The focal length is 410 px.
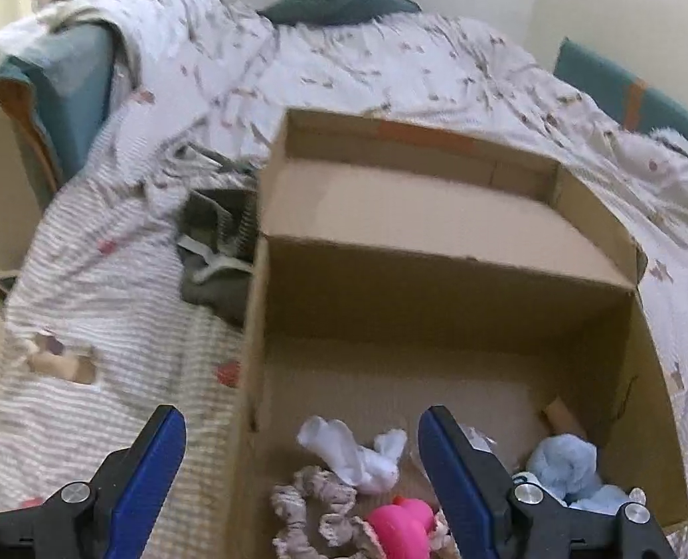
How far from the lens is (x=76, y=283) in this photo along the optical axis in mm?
326

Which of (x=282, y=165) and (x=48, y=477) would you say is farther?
(x=282, y=165)

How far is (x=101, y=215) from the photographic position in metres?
0.38

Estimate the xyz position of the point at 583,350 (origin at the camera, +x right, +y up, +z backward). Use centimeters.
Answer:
(21.4, -5.9, -31.6)

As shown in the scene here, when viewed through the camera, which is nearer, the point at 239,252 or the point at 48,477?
the point at 48,477

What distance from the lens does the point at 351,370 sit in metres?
0.30

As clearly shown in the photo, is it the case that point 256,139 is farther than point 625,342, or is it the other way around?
point 256,139

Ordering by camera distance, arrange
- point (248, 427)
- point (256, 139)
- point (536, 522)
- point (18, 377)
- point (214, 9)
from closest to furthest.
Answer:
point (536, 522), point (248, 427), point (18, 377), point (256, 139), point (214, 9)

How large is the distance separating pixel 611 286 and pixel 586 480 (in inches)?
5.59

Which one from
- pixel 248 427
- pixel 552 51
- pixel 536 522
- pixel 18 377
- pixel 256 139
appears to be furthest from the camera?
pixel 552 51

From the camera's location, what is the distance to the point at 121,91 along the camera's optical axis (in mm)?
530

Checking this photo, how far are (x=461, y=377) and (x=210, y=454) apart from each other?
0.647 feet

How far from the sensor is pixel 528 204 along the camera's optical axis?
379mm

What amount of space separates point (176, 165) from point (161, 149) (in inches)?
1.27

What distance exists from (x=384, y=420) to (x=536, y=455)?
119 mm

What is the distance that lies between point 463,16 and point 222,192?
155.5 centimetres

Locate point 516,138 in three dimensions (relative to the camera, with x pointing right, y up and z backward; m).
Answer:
(0.349, 0.283, -0.737)

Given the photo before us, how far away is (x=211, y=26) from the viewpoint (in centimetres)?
89.4

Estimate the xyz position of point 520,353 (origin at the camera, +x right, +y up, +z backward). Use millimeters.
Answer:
(156, -62, -332)

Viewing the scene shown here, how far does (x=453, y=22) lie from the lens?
1.22 m

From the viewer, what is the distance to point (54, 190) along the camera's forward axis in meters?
0.40

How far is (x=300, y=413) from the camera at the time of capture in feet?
0.89

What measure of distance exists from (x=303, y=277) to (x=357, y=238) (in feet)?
0.14
